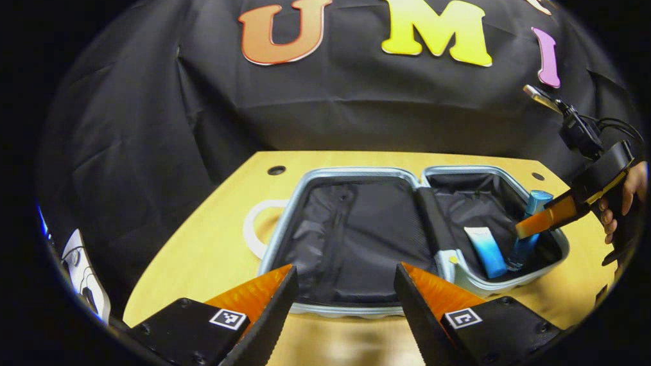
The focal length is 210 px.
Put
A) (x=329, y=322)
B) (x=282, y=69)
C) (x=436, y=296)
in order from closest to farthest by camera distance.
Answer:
(x=436, y=296) < (x=329, y=322) < (x=282, y=69)

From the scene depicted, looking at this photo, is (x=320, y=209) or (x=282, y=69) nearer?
(x=320, y=209)

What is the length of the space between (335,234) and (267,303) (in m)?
0.187

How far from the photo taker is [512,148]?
0.460 m

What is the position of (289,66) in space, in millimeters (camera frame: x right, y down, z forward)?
(-113, -368, 478)

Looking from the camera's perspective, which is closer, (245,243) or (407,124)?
(245,243)

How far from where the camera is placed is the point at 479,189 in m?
0.341

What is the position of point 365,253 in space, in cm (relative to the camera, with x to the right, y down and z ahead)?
(4.7, 9.8, 23.2)

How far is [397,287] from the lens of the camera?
0.122 meters

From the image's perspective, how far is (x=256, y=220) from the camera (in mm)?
359

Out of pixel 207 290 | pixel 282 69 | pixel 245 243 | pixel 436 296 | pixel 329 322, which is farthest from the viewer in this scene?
pixel 282 69

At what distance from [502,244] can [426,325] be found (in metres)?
0.277

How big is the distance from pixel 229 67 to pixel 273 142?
12.98 inches

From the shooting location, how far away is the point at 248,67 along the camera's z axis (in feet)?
1.605

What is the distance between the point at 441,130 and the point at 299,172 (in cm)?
42.1

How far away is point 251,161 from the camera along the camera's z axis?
60.8cm

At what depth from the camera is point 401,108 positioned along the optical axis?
0.490 m

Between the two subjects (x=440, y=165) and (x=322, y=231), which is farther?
(x=440, y=165)

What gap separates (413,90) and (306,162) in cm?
37.0

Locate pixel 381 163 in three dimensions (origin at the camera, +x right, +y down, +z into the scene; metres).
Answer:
(0.146, -0.058, 0.513)

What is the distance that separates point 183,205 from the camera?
58.4 centimetres

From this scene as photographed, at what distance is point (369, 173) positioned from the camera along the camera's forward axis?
0.368 metres

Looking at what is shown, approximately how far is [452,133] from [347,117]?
12.34 inches
